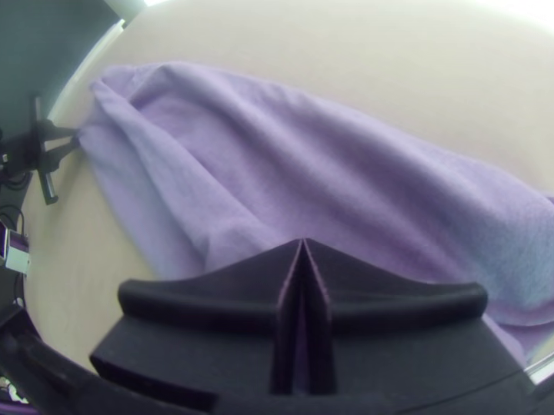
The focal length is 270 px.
In this picture, how far from the camera is pixel (x=481, y=32)?
=> Estimated at 12.8 centimetres.
Which is further into the scene, pixel (x=528, y=173) or pixel (x=475, y=104)?
=> It would be pixel (x=475, y=104).
how about pixel (x=324, y=61), is it farther than 30 centimetres from the camera
=> No.
Of pixel (x=448, y=89) and pixel (x=118, y=244), which is a longer way from the camera?
=> It would be pixel (x=118, y=244).
What is the depth value of pixel (x=298, y=10)?
=> Pixel (x=298, y=10) sits about 21.8 centimetres away.
Could you tell me how far apart pixel (x=481, y=32) and pixel (x=448, y=89) really are?
=> I'd say 8.1 centimetres.
